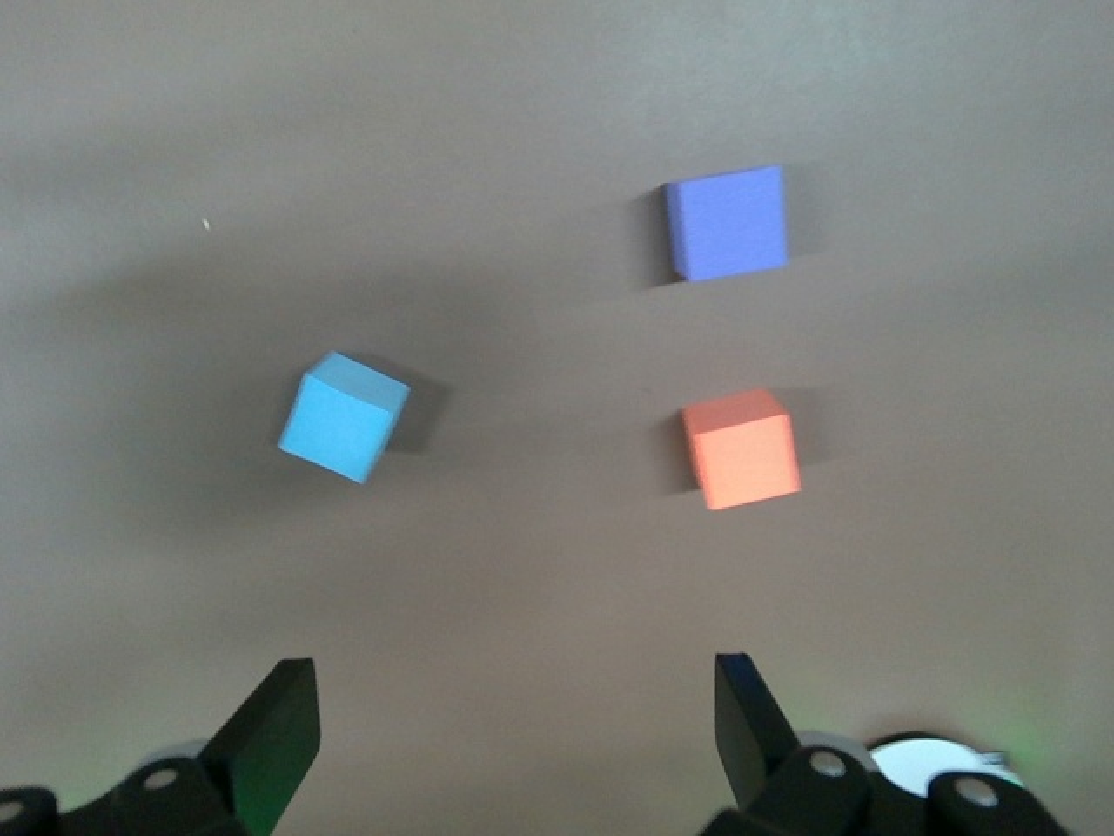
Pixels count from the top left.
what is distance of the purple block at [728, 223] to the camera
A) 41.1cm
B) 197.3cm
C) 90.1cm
A
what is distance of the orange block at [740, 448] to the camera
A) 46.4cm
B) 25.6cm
A
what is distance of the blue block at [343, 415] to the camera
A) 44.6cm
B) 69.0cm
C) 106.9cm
A
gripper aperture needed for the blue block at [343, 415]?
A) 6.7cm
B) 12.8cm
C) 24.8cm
A
